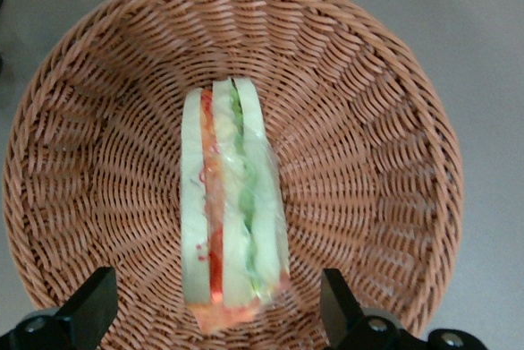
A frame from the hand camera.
L/R offset to the basket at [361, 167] from the tips? I need it in cm. Use a full sentence.

Centering the tool tip on the basket calls for a sideways translation of 9.4 cm to the right.

L/R offset to the sandwich from the tips? I need it in cm. Use a full sentence.

Centering the tool tip on the sandwich calls for a sideways translation of 0.3 cm to the right.

Would the jaws have to travel up or down in the wrist-cam image to be aimed directly at the basket? Use a full sentence.

Going by the hand-eye camera, the hand must shift toward the basket up.

How far forward is the sandwich, measured from the fingertips along where the gripper points? I need it in cm. Use a full sentence.

The sandwich lies ahead of the gripper tips, along the gripper axis, by 0.6 cm.

In the picture from the camera on the wrist, what's the up/down difference between the sandwich and the gripper's direction line? I need it in cm. Use a full sentence.

In the tool frame, the up-or-down offset from the tool line to the sandwich is 3.3 cm up.

